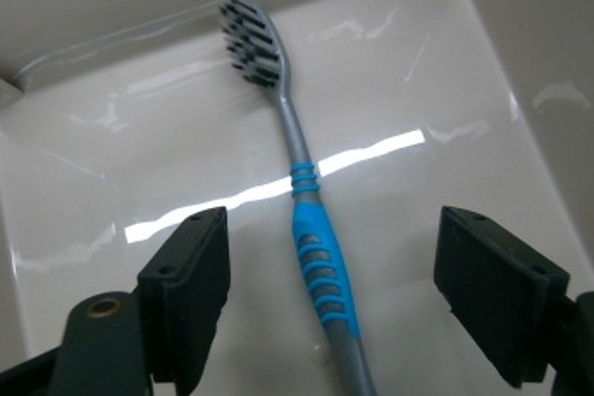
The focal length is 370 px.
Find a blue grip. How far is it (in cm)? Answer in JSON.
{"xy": [314, 236], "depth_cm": 10.2}
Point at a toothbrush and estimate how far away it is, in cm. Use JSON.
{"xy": [255, 49], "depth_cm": 12.2}
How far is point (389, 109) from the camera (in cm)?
12.6
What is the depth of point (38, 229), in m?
0.123
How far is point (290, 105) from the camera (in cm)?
12.3
